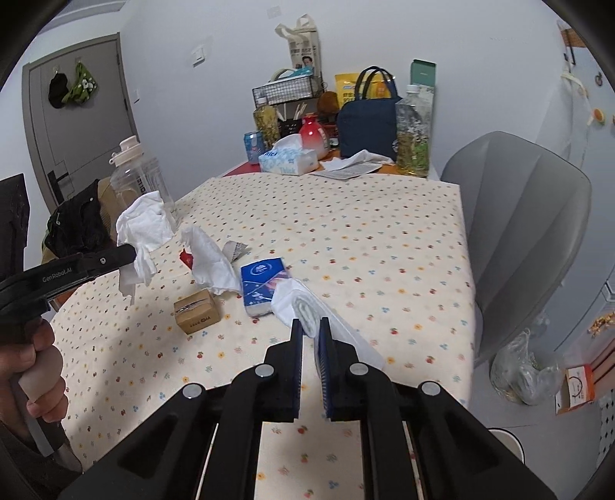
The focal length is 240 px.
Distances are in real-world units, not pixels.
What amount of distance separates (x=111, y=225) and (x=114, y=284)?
36.0 cm

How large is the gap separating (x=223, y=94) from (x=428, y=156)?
103.3cm

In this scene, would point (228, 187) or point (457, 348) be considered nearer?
point (457, 348)

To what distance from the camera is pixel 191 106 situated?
3.323 feet

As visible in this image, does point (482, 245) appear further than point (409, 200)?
Yes

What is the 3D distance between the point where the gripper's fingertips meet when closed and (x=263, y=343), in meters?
0.111

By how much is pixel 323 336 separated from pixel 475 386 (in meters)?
1.042

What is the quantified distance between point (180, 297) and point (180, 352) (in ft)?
0.302

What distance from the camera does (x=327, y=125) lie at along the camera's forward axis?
0.765 metres

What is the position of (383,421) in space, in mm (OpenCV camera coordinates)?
(20, 42, 50)

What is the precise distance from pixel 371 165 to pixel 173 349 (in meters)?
0.597

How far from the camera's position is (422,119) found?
16.44 inches

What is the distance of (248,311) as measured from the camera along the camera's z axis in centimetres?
23.6

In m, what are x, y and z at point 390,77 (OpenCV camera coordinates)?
(0.257, -0.579, 0.529)

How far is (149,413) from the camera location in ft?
0.525

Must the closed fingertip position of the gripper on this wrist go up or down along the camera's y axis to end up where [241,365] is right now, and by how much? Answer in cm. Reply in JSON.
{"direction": "down", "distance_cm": 6.1}

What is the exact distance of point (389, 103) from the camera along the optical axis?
492 mm

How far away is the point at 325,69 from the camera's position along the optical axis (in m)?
0.721

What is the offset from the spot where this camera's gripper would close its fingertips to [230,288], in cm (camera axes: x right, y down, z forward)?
(-8.9, -0.8, 13.1)

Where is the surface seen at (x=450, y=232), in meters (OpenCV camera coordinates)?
(0.226, -0.049, 0.322)

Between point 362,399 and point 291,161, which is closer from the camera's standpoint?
point 362,399

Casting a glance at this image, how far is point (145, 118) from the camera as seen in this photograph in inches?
45.39

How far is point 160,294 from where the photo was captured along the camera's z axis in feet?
0.971

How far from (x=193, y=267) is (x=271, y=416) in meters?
0.238

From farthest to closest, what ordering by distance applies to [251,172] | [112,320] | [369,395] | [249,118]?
[249,118], [251,172], [112,320], [369,395]

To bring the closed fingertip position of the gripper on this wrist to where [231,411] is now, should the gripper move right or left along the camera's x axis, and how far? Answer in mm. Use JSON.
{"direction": "left", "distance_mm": 22}

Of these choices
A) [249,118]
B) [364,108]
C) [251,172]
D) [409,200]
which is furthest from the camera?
[249,118]
